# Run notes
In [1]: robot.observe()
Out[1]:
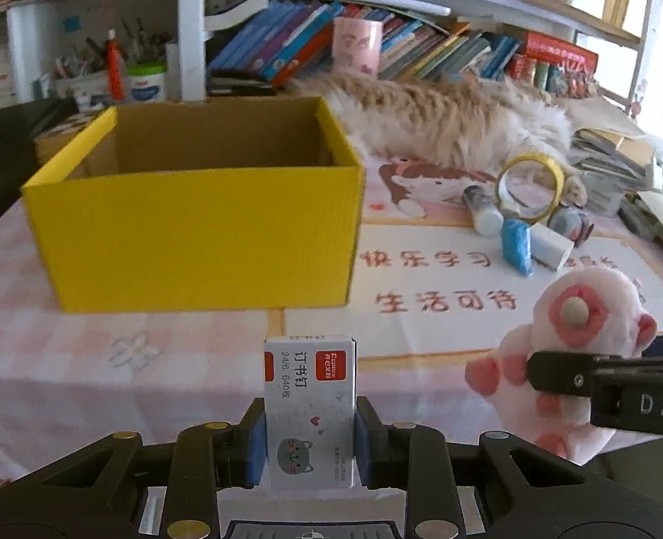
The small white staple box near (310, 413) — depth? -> roughly 125 mm
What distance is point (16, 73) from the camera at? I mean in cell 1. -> roughly 642 mm
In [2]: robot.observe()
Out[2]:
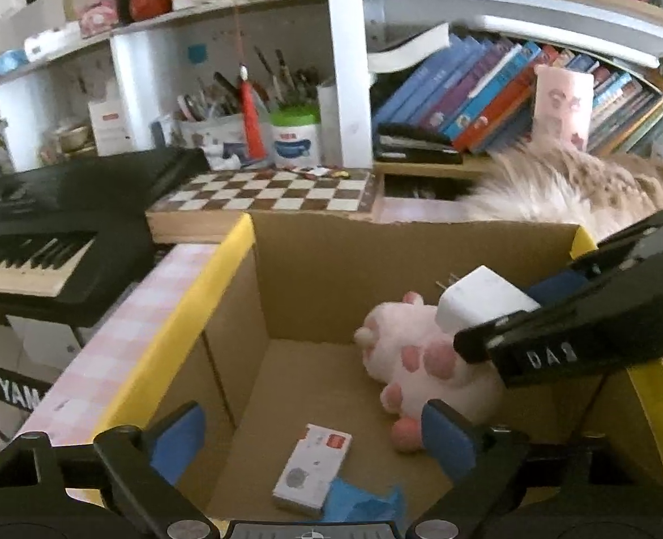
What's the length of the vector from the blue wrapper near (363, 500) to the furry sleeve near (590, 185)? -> roughly 385 mm
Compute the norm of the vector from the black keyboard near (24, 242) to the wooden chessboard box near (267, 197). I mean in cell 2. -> roughly 403 mm
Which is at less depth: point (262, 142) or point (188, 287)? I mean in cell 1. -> point (188, 287)
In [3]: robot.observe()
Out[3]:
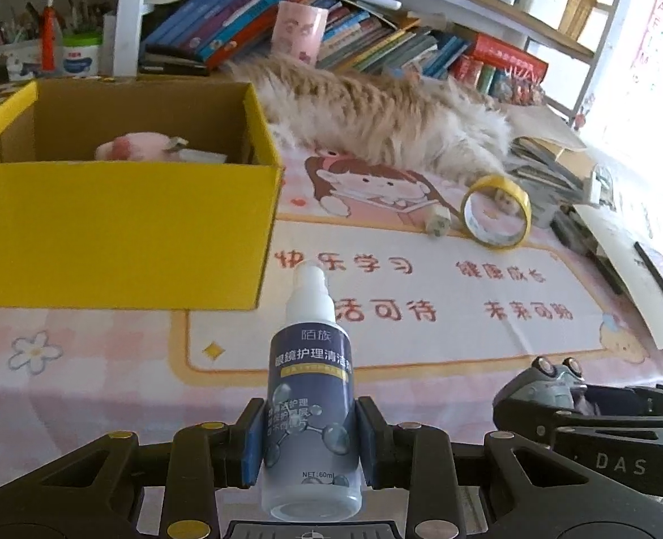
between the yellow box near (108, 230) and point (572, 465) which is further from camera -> the yellow box near (108, 230)
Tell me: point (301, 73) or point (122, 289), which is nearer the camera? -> point (122, 289)
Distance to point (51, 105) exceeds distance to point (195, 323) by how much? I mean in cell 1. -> roughly 338 mm
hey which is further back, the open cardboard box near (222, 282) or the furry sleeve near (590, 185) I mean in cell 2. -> the furry sleeve
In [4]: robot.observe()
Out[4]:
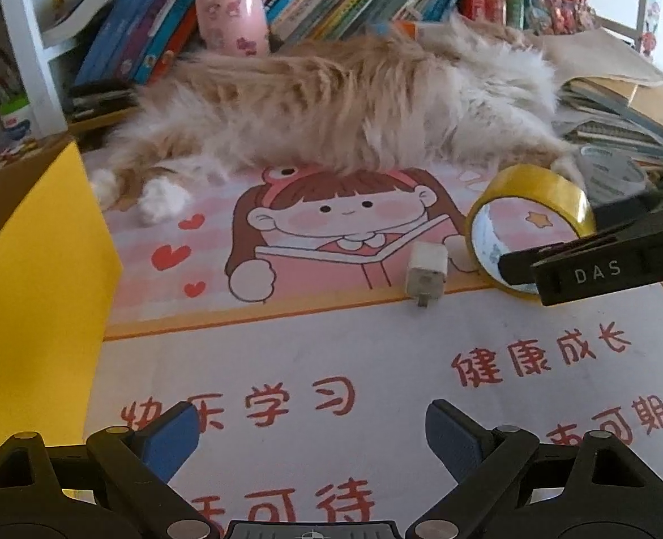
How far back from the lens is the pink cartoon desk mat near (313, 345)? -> roughly 252 mm
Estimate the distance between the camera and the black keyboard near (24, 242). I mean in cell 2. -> roughly 531 mm
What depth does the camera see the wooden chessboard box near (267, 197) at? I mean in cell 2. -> roughly 491 mm
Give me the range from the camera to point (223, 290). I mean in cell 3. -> roughly 291 mm
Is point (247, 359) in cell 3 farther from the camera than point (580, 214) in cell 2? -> no
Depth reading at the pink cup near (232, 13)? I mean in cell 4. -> roughly 448 mm
